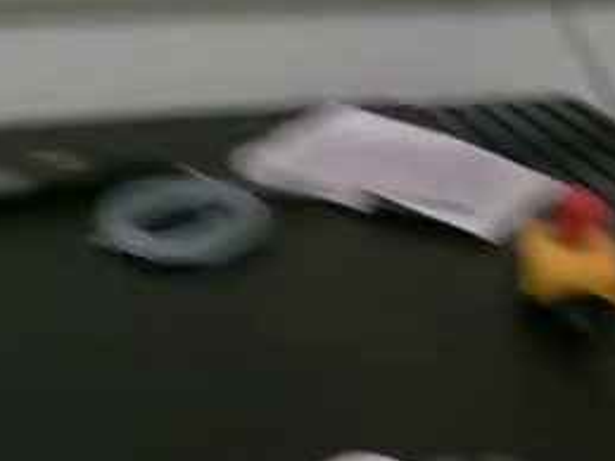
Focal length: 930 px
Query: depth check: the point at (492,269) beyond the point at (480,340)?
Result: yes
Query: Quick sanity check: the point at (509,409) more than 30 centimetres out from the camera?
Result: yes
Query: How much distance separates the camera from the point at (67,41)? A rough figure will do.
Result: approx. 107 centimetres
